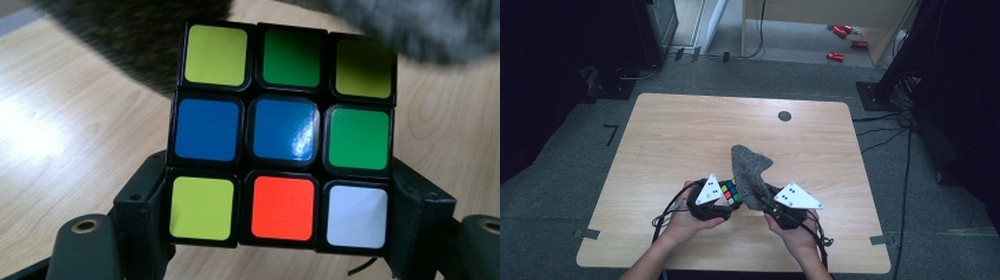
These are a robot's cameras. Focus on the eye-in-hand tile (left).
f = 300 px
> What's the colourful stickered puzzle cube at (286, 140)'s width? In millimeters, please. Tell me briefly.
The breadth of the colourful stickered puzzle cube at (286, 140) is about 63 mm.
